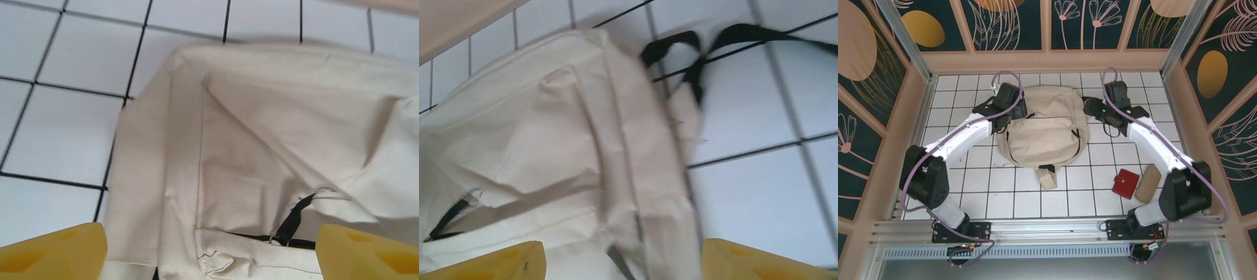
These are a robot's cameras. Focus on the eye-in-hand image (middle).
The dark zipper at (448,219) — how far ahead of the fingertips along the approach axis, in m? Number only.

0.158

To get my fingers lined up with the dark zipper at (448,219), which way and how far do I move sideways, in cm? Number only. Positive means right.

-18.3

